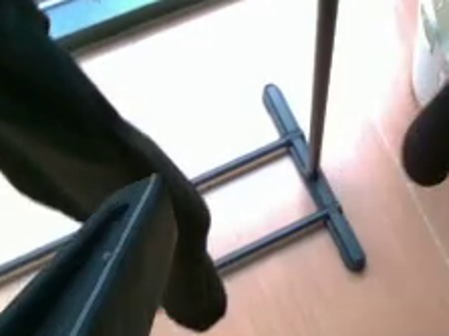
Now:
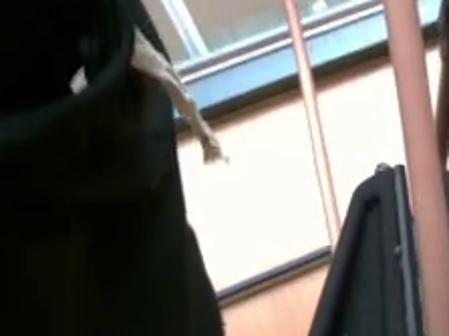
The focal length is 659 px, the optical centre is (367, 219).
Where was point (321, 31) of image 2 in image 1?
out of view
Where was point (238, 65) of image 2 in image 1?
out of view
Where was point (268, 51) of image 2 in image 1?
out of view
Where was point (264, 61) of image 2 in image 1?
out of view
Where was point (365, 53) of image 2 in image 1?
out of view
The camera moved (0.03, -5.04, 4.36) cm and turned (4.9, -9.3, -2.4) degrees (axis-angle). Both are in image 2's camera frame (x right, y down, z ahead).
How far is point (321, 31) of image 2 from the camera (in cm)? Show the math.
In image 1: out of view, so can't triangulate
Depth by eye ≈ 147.8 cm
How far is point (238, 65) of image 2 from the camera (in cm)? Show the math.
In image 1: out of view, so can't triangulate
Depth by eye ≈ 147.1 cm
